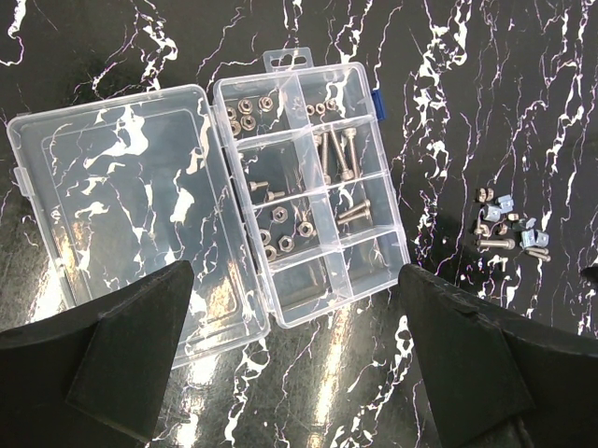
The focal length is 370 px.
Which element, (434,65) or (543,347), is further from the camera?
(434,65)

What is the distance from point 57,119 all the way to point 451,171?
1.218 feet

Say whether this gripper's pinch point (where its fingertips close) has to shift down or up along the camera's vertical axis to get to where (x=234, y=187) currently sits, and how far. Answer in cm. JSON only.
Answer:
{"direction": "up", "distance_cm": 5.4}

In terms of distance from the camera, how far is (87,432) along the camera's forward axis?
0.079 meters

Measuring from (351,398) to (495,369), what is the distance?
0.305 meters

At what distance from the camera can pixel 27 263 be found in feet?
0.836

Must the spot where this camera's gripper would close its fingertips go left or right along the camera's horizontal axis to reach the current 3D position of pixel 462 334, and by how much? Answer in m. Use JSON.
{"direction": "right", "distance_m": 0.045}

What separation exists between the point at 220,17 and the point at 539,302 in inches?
19.05

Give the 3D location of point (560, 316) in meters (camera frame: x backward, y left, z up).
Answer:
(-0.469, -0.339, -0.117)

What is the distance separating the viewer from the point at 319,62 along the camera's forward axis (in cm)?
34.1

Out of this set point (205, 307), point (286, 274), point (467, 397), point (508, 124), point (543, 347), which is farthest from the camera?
point (508, 124)

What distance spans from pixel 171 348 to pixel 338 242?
0.196 m

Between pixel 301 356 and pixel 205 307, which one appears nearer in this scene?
pixel 205 307

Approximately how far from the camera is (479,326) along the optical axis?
0.087 metres

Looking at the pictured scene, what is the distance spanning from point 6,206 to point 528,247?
523mm

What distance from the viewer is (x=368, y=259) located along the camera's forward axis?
1.183 ft

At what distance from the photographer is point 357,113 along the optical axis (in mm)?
341

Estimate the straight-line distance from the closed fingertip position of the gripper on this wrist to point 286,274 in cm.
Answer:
18.1

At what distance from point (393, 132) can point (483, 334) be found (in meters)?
0.317

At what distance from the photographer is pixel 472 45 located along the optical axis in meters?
0.414

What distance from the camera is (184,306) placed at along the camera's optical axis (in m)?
0.141

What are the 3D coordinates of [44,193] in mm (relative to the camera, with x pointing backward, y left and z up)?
(-259, 184, 24)

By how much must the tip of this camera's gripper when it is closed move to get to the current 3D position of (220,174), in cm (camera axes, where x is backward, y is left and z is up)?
(-15.6, 6.5, 6.4)

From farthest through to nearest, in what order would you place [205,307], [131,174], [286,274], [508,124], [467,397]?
[508,124], [286,274], [205,307], [131,174], [467,397]

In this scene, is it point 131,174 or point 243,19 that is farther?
point 243,19

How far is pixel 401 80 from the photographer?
0.376 m

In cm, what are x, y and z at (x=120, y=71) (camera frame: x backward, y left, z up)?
(-27.8, 13.9, 12.0)
